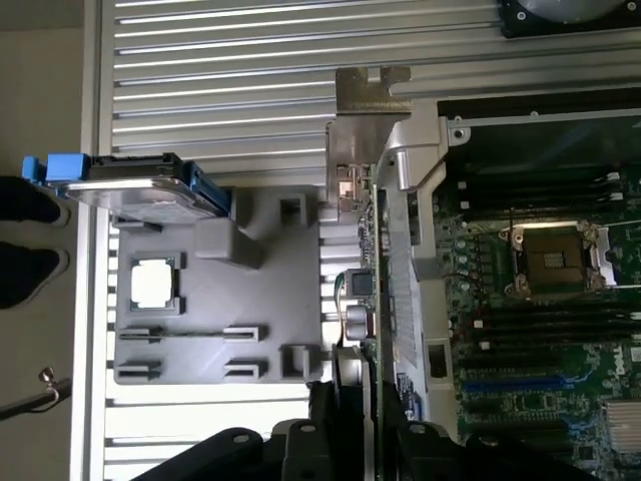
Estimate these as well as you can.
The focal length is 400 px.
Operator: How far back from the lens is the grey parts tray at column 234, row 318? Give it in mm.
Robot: 415 mm
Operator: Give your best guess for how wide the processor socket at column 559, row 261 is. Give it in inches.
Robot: 3.5 in
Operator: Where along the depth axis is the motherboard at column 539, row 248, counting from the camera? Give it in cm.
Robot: 39.1 cm
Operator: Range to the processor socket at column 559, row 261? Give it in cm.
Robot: 38.9 cm
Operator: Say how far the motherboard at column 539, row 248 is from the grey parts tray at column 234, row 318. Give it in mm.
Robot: 318 mm
